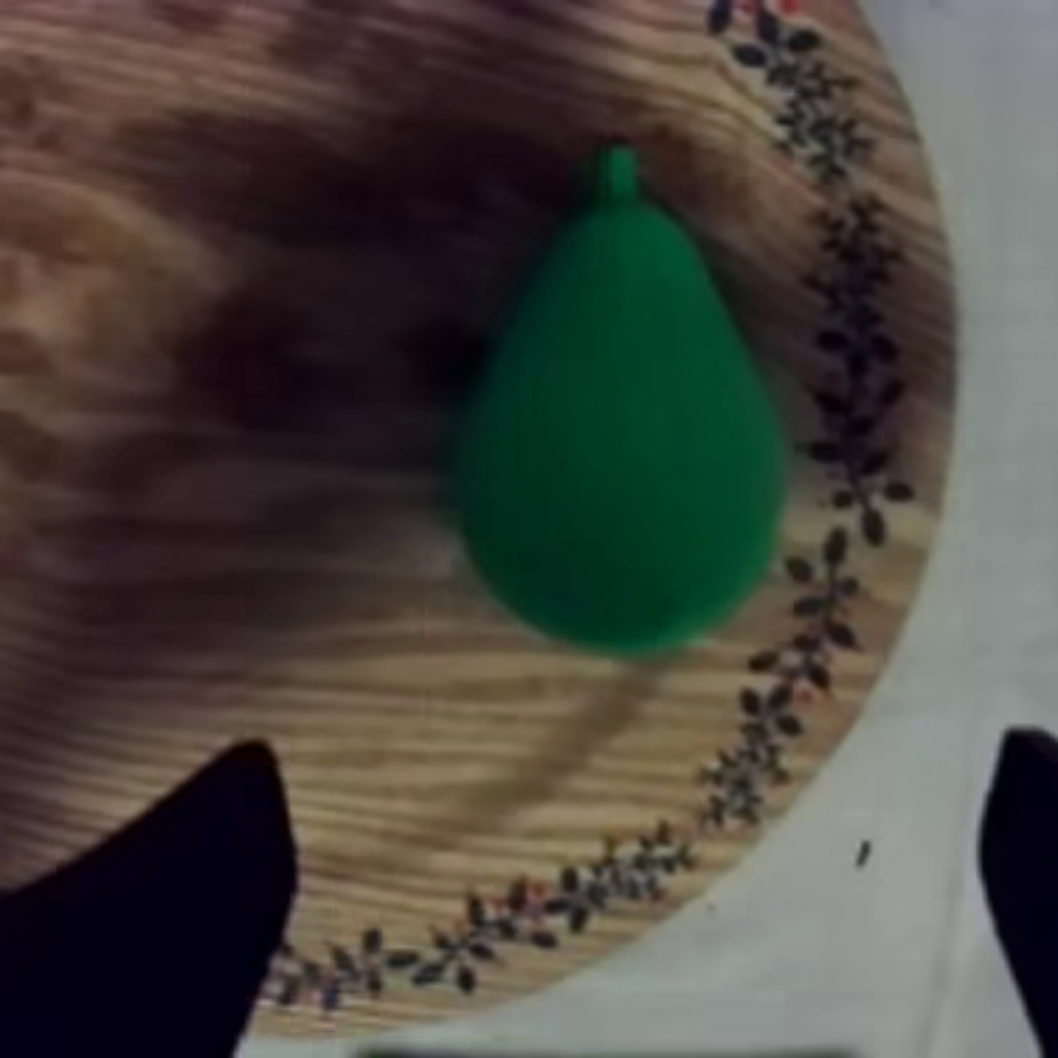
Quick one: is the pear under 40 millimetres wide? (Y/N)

N

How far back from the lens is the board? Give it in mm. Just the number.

196

